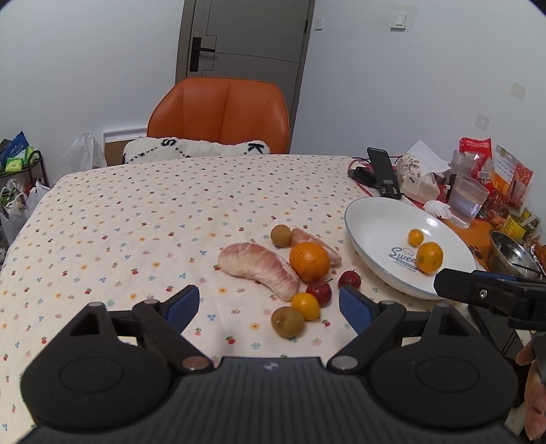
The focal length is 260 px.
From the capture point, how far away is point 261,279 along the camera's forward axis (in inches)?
9.72

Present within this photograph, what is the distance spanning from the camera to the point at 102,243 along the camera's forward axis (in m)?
0.260

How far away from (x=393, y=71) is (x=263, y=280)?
3.891ft

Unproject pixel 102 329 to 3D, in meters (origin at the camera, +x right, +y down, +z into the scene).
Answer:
(-0.058, 0.035, 0.068)

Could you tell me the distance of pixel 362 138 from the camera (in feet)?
3.985

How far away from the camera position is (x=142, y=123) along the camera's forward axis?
141.3 cm

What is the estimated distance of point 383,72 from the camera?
0.975m

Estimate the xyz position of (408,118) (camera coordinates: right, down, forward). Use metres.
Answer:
(0.606, -0.481, 0.922)

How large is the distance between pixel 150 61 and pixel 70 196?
136.5 centimetres

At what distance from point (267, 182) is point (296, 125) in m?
1.542

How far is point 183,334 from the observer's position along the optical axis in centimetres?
19.1

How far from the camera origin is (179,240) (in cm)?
28.7

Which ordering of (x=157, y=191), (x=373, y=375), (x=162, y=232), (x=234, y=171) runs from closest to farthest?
(x=373, y=375) → (x=162, y=232) → (x=157, y=191) → (x=234, y=171)

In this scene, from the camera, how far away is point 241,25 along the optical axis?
4.104 feet

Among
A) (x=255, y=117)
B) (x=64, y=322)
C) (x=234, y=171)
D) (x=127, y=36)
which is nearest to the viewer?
(x=64, y=322)

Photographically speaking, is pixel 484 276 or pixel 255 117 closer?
pixel 484 276

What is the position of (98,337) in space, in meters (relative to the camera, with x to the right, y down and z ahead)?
(-0.054, 0.034, 0.061)

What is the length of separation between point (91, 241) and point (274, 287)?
0.759ft

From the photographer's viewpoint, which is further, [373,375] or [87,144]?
[87,144]

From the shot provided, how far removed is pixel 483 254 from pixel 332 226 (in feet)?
1.083

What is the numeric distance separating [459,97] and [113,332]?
1.102 metres

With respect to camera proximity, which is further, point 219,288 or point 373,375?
point 219,288

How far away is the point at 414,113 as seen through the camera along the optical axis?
0.885 m
